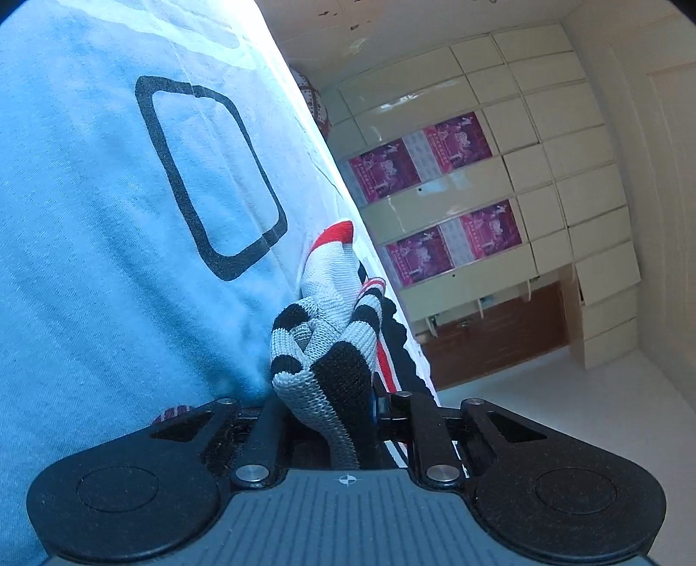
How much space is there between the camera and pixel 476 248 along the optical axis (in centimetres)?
259.0

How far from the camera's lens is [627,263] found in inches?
91.84

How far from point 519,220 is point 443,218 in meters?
0.663

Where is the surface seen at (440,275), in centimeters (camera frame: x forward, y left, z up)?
(274.2, -79.6, 24.4)

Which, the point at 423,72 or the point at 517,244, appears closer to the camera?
the point at 423,72

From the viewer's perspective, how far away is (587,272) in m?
2.469

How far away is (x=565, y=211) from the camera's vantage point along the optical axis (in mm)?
2296

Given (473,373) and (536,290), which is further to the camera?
(473,373)

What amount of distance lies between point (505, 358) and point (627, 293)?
5.462 ft

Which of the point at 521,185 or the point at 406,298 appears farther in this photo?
the point at 406,298

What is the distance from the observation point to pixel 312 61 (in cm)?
150.7

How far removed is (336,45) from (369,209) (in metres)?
1.375

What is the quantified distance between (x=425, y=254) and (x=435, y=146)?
2.930 ft

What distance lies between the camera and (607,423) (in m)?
2.223

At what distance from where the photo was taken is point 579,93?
1830 millimetres

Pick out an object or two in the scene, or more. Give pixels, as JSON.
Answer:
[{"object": "bunched fabric", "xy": [331, 348]}]

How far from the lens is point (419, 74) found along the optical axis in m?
2.050

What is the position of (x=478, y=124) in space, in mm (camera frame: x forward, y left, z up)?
(2154, -1024, 1401)
